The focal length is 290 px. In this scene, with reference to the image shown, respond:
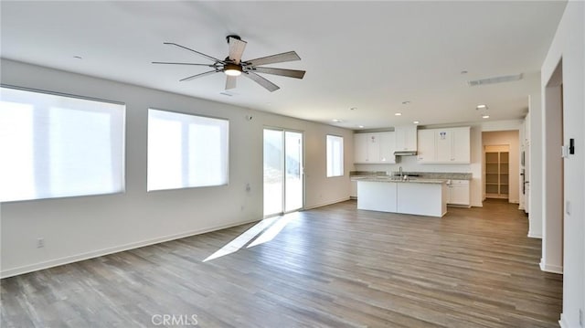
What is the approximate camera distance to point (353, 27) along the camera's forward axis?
2.60 m

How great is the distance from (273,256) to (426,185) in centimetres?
477

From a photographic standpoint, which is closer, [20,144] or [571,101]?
[571,101]

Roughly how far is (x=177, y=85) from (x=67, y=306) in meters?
3.16

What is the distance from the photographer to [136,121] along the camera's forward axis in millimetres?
4578

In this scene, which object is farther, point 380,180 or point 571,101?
point 380,180

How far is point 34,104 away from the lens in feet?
11.9

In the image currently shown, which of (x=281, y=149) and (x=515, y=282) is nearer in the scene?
(x=515, y=282)

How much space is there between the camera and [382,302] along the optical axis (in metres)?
2.77

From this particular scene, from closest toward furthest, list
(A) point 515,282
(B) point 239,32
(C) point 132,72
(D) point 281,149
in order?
(B) point 239,32
(A) point 515,282
(C) point 132,72
(D) point 281,149

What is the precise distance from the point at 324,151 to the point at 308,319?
668 centimetres

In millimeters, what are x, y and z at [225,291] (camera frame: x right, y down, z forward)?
(-701, 1334, 3031)

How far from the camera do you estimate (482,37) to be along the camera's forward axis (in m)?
2.78

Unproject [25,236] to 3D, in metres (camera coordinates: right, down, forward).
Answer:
(-3.27, 0.88, 3.56)

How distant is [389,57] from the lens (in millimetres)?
3301

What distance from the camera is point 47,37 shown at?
2.80m

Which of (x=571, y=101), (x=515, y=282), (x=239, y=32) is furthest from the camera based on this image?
(x=515, y=282)

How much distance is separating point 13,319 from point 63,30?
2.60 metres

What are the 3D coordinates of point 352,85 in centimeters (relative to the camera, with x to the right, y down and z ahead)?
(93, -121, 449)

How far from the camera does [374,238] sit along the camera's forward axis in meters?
5.13

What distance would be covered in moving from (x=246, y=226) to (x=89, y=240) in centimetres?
279

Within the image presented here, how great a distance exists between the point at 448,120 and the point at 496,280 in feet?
19.0

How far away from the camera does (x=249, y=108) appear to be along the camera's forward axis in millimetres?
6398
